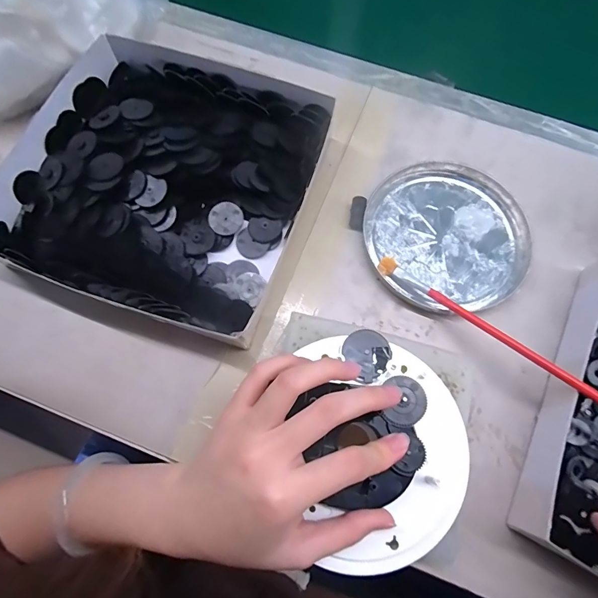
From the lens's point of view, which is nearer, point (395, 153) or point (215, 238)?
point (215, 238)

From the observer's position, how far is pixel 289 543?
0.560 ft

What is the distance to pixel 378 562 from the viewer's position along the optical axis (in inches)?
7.39

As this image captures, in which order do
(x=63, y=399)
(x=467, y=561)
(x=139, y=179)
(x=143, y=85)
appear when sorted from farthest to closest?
1. (x=143, y=85)
2. (x=139, y=179)
3. (x=63, y=399)
4. (x=467, y=561)

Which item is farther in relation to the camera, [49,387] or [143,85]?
[143,85]

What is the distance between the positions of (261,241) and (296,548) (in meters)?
0.202

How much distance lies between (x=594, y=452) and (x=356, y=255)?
0.690 feet

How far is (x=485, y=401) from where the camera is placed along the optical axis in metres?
0.258

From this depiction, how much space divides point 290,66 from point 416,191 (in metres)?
0.175

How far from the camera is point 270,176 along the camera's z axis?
0.955ft

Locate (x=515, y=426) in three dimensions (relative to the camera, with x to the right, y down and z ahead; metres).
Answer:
(0.151, 0.089, 0.254)

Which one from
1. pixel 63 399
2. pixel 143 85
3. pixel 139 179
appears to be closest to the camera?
pixel 63 399

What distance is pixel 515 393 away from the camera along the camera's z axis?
0.856 ft

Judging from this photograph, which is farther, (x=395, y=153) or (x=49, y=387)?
(x=395, y=153)

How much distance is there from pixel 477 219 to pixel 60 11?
357 mm

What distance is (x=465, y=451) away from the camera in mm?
208

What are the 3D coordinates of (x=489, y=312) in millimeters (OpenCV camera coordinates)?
(146, 11, 281)

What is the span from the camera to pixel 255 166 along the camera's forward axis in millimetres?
292

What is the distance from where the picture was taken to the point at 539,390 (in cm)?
26.1

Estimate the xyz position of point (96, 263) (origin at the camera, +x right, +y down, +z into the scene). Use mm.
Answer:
(-141, -24, 256)

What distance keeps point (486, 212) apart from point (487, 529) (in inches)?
9.25

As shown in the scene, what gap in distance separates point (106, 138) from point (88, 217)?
0.068 meters

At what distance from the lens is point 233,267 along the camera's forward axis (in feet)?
0.925
